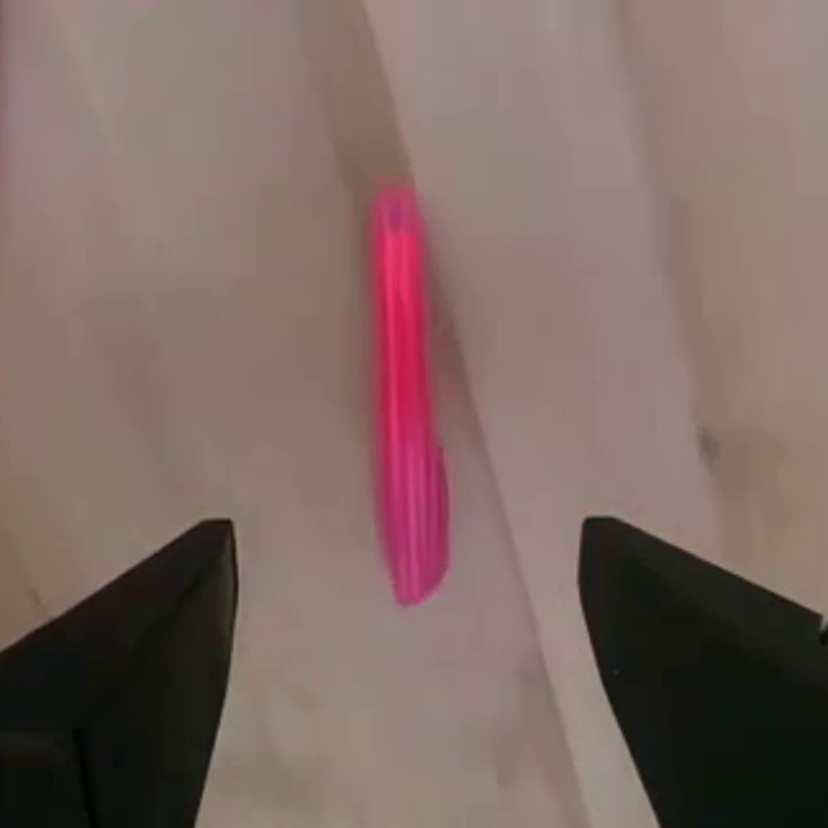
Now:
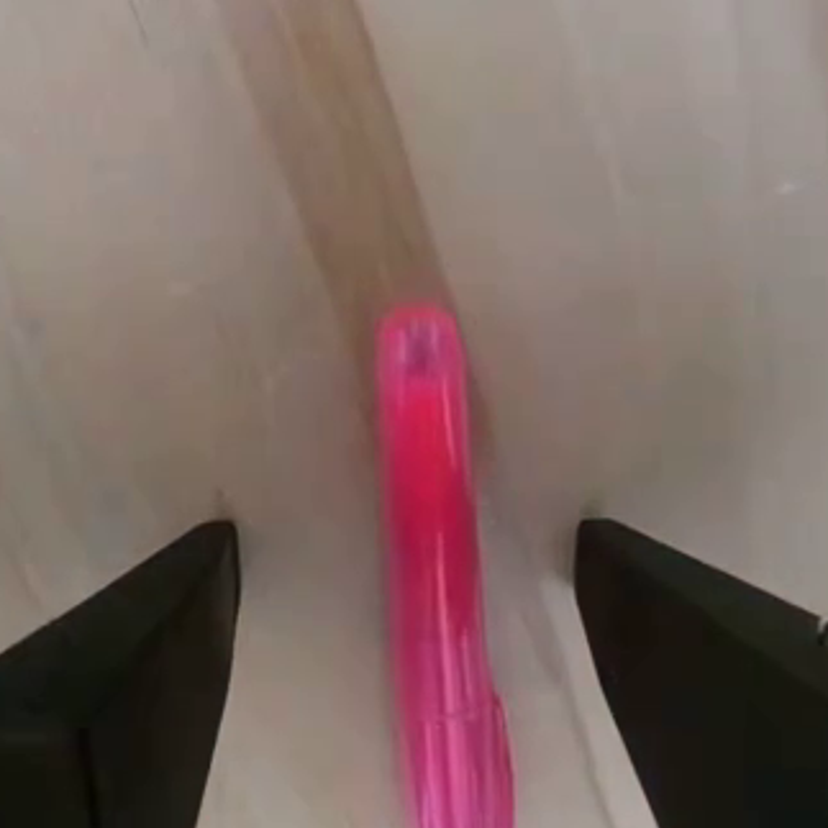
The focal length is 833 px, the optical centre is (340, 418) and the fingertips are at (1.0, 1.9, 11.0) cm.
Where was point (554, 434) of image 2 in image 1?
[476, 284]
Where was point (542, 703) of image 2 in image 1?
[468, 457]
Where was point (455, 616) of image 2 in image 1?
[417, 390]
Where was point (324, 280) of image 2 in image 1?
[342, 178]
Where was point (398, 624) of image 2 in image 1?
[377, 389]
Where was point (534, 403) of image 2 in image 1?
[464, 263]
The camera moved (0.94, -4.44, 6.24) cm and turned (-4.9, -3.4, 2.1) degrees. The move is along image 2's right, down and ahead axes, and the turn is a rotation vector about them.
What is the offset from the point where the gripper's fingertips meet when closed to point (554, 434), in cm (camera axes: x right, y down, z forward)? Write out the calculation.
In image 1: (476, 284)
Lens distortion: small
Corrected for the turn = (476, 284) rotated by (4.9, 3.4, -2.1) degrees = (524, 202)
Parallax in y = 202 - 434 = -232 px
Pixels from centre = 202 - 418 = -216 px
Depth = (focal length * move down - pixels from centre * move ahead) / parallax = (833 * (-4.44) - (-216) * 6.24) / (-232) = (-3698.52 - (-1347.84)) / (-232) = -2350.68 / (-232) = 10.1 cm
Right of the camera = (x - centre x) * depth / focal length = (554 - 340) * 10.1 / 833 = 2.6 cm
Down from the camera = (y - centre y) * depth / focal length = (434 - 418) * 10.1 / 833 = 0.2 cm
From the fingertips = (right, down, depth) - fingertips = (2.6, 0.2, 10.1) - (1.0, 1.9, 11.0) = (1.6, -1.7, -0.9) cm
Would the fingertips close on that exact spot? no
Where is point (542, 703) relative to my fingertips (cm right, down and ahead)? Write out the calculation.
In image 1: (468, 457)
Lens distortion: small
Corrected for the turn = (468, 457) rotated by (4.9, 3.4, -2.1) degrees = (519, 380)
Parallax in y = 380 - 703 = -323 px
Pixels from centre = 380 - 418 = -38 px
Depth = (focal length * move down - pixels from centre * move ahead) / parallax = (833 * (-4.44) - (-38) * 6.24) / (-323) = (-3698.52 - (-237.12)) / (-323) = -3461.4 / (-323) = 10.7 cm
Right of the camera = (x - centre x) * depth / focal length = (542 - 340) * 10.7 / 833 = 2.6 cm
Down from the camera = (y - centre y) * depth / focal length = (703 - 418) * 10.7 / 833 = 3.7 cm
From the fingertips = (right, down, depth) - fingertips = (2.6, 3.7, 10.7) - (1.0, 1.9, 11.0) = (1.6, 1.8, -0.3) cm
Would the fingertips close on that exact spot? maybe
